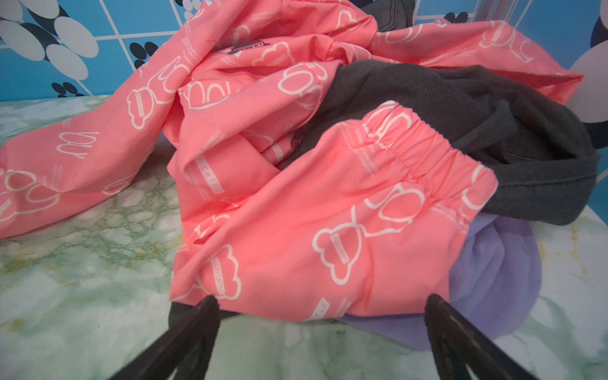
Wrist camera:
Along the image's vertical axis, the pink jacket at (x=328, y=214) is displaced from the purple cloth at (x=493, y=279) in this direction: up.
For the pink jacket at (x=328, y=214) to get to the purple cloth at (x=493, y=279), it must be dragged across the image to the right.
